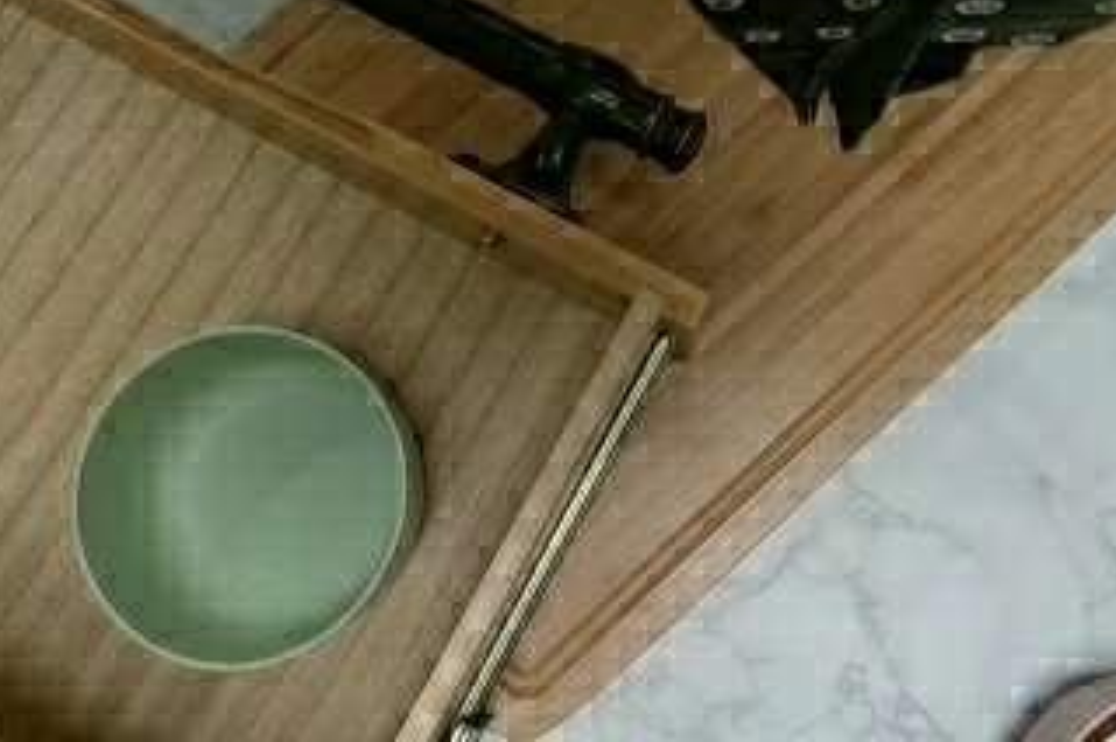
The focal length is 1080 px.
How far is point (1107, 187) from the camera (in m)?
0.432
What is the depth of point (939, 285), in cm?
42.9
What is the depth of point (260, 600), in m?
0.401
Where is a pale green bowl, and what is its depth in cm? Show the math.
Position in the image: (239, 488)
Edge pixels: (125, 381), (356, 611)
Size in pixels = sqrt((356 - 125)^2 + (611 - 381)^2) = 326 px
Physical size ≈ 11.5 cm
Distance = focal length * physical size / size in pixels = 1080 * 11.5 / 326 = 38.1 cm
